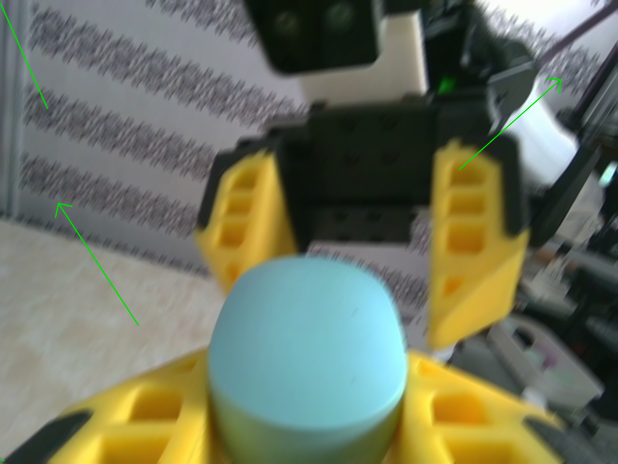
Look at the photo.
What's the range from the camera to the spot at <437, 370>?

Roughly 79 mm.

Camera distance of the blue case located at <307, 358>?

Somewhere near 68 mm.

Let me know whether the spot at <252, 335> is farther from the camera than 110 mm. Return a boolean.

False

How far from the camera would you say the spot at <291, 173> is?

Somewhere near 170 mm.

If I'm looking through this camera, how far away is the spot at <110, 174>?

I'd say 746 mm.

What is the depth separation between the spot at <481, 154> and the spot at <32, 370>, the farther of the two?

That's about 337 mm.

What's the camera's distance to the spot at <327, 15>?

Approximately 118 mm.

